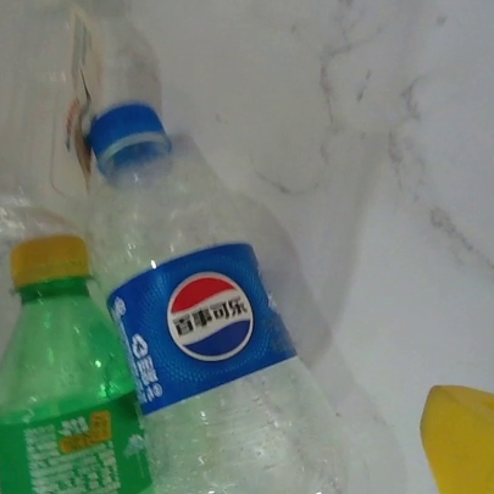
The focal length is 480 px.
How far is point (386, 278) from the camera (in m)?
0.19
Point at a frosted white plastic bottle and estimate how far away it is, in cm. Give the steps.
Position in the image: (244, 439)
Edge pixels: (124, 338), (271, 296)
Size in the image = sqrt((271 - 124)^2 + (338 - 296)^2) = 153 px
Physical size ≈ 5.0 cm
Distance from the camera = focal length * physical size / size in the image = 480 * 5.0 / 153 = 15.7 cm
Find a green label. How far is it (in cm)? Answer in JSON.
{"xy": [81, 460], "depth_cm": 15.2}
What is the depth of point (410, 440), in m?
0.18
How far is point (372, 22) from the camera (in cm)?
20.1
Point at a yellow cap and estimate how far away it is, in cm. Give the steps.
Position in the image: (54, 256)
Edge pixels: (12, 265), (85, 253)
Size in the image = sqrt((85 - 12)^2 + (265 - 253)^2) = 74 px
Physical size ≈ 2.7 cm
Distance from the camera = focal length * physical size / size in the image = 480 * 2.7 / 74 = 17.5 cm
